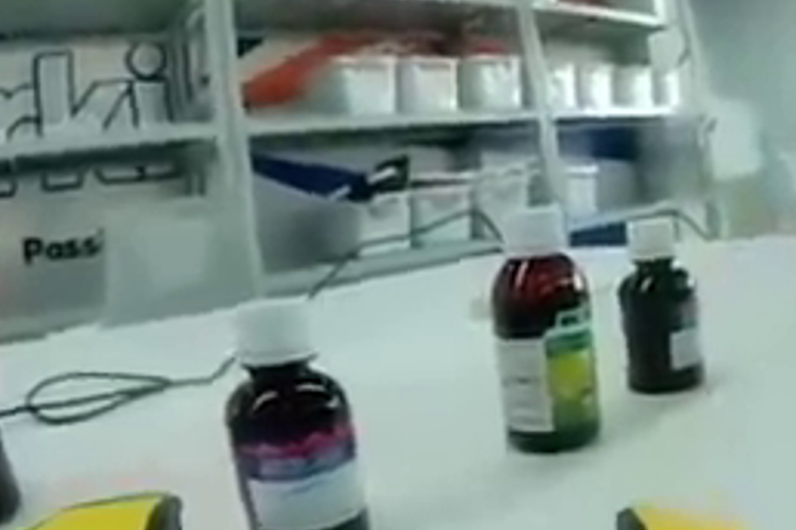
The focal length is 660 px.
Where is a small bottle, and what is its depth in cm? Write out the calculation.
Location: (288, 417)
Edge pixels: (233, 441), (351, 419)
Apparent size = √((351 - 233)² + (441 - 419)²) = 120 px
True size ≈ 4.3 cm
Distance = focal length × true size / apparent size = 660 × 4.3 / 120 = 23.6 cm
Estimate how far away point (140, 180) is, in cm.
256.8
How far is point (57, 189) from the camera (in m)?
2.377
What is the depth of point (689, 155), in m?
3.771
